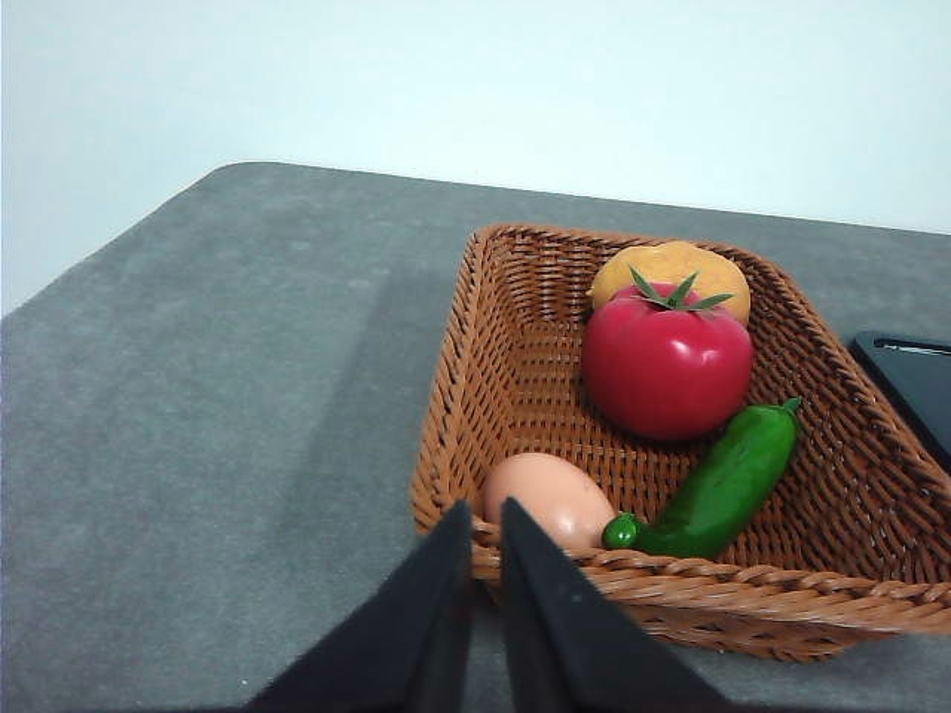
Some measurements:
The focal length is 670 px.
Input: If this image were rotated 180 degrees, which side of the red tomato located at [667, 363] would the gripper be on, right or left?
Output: right
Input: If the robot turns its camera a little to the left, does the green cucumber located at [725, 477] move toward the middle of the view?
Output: no
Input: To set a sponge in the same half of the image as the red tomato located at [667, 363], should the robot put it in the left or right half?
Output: right
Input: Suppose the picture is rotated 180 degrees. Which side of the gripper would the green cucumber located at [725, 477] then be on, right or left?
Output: left
